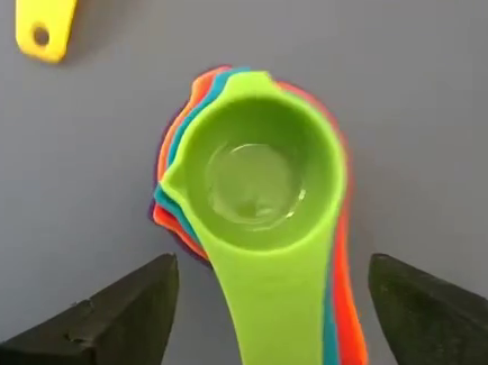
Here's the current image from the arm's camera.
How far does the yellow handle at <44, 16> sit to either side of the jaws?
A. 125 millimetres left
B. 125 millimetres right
A. 125 millimetres left
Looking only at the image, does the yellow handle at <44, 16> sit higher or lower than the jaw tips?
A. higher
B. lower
A. higher
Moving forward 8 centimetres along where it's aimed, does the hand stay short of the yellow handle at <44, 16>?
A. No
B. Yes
B. Yes
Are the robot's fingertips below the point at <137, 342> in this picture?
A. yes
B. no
B. no
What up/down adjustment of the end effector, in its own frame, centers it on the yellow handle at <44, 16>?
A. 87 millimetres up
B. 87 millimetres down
A. 87 millimetres up
